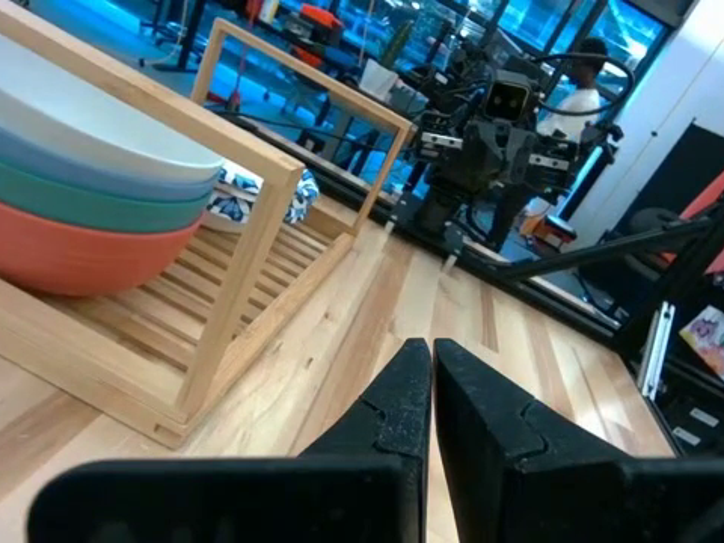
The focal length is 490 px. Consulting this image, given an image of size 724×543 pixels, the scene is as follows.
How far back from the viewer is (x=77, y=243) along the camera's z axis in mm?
282

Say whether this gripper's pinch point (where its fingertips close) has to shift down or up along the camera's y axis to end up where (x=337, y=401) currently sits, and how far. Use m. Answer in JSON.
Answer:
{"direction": "down", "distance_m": 0.080}

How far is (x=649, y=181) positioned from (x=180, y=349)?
5071 mm

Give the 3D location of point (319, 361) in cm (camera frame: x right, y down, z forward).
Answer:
(-3.5, 7.4, 40.6)

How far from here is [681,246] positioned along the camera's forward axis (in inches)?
28.07

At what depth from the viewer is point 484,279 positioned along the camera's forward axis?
0.763 meters

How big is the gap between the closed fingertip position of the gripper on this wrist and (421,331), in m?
0.420

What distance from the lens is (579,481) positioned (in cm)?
4.1

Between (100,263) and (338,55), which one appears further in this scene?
(338,55)

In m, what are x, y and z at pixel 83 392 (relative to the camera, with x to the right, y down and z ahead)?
(-0.157, 0.069, 0.282)

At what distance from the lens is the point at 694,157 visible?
13.765 ft

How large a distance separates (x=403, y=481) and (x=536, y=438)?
0.110 feet

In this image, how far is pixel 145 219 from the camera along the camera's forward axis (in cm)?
28.9

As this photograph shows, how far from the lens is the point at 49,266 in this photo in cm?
29.1

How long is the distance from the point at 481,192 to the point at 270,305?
32.1cm

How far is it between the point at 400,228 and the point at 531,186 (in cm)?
23.3

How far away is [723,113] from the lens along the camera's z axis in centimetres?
430.5

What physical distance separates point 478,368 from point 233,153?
16.6 cm

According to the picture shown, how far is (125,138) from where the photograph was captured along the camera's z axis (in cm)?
36.1

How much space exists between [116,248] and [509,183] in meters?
0.430

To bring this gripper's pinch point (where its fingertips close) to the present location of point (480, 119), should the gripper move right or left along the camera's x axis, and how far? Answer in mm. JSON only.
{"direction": "right", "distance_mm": 137}

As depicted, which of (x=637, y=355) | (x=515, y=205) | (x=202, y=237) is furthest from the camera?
(x=637, y=355)

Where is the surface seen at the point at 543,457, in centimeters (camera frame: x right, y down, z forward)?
(2.1, 2.2, 5.6)

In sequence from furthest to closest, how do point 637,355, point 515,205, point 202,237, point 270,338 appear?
point 637,355, point 515,205, point 202,237, point 270,338

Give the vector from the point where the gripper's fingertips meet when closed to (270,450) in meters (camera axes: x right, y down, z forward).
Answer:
(-0.072, 0.092, 0.198)

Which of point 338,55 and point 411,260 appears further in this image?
point 338,55

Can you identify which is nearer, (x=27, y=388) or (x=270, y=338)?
(x=27, y=388)
